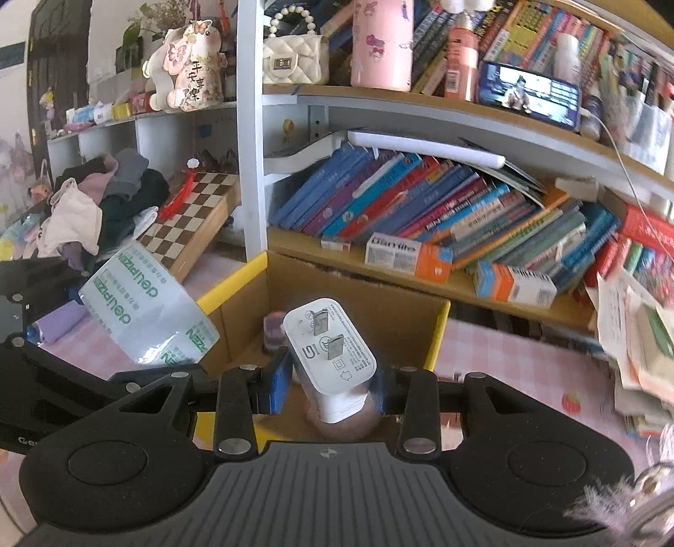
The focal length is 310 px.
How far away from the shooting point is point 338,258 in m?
0.55

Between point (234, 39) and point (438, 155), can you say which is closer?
point (438, 155)

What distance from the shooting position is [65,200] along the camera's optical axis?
0.45 m

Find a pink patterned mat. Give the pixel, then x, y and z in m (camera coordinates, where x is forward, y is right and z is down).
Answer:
[505, 361], at (0.398, 0.262, 0.119)

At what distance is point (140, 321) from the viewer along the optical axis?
128mm

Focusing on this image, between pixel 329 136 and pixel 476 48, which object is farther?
pixel 329 136

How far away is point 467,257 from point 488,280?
67 millimetres

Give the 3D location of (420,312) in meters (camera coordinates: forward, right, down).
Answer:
(0.337, 0.103, 0.035)

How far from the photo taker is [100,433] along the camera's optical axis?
4.9 centimetres

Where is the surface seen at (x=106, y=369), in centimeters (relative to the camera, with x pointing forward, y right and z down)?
(34.8, -30.8, 12.5)

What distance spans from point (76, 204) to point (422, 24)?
694 mm

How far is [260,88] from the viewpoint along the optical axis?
42.9 cm

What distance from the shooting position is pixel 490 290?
1.502ft

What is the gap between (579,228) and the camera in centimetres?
39.9

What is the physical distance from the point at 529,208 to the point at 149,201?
75.0 cm

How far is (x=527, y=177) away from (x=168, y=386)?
0.56 m

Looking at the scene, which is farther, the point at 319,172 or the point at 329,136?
the point at 319,172

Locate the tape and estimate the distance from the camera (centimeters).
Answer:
(147, 311), 13.1 centimeters

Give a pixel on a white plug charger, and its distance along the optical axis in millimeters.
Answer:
(331, 358), 115 millimeters

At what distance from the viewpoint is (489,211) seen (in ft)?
1.52
